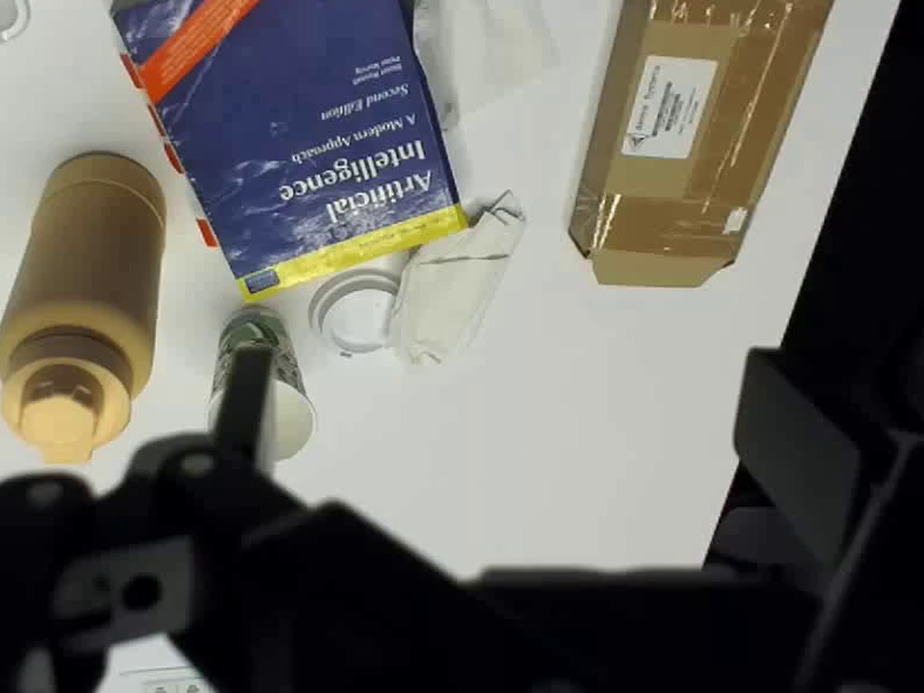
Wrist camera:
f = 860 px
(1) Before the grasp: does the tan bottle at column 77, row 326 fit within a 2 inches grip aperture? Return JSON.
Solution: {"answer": false}
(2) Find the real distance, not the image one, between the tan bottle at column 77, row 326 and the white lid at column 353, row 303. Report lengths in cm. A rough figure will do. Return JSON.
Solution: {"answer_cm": 30}
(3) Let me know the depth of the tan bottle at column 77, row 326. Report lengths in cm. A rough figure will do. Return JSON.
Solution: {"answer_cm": 48}
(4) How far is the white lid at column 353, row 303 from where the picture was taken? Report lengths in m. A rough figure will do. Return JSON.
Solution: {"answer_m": 0.74}
